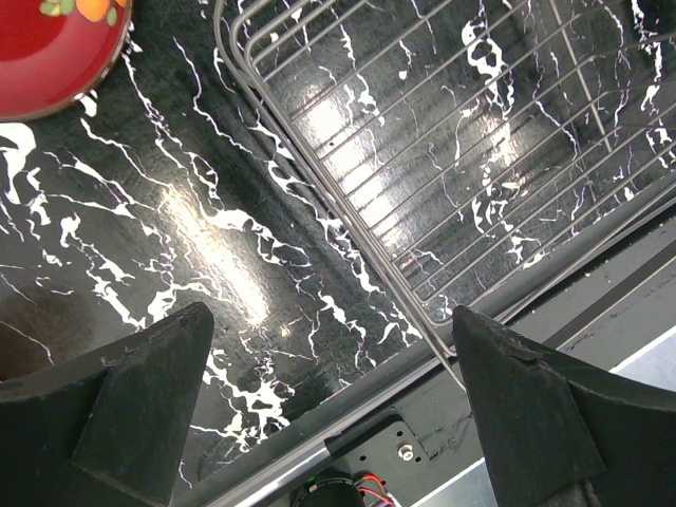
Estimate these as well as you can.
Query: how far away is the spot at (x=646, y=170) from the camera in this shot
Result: 362 mm
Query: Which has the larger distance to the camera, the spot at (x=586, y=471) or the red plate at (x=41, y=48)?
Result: the red plate at (x=41, y=48)
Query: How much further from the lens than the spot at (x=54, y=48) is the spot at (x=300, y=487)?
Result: 138 mm
